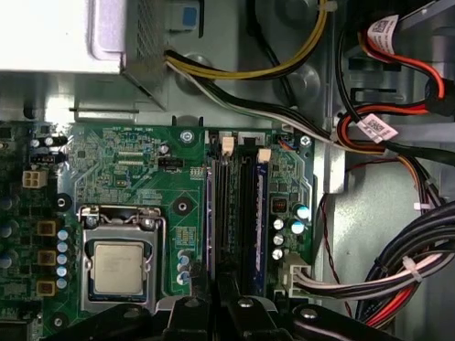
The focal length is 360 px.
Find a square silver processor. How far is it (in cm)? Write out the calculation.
Location: (118, 261)
Edge pixels: (117, 242), (117, 294)
Apparent span = 294 - 242 = 52 px
Physical span ≈ 3.2 cm
Distance = focal length · physical span / apparent span = 360 · 3.2 / 52 = 22.2 cm
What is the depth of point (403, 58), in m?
0.157
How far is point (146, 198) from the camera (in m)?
0.224
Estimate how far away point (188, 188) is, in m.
0.223
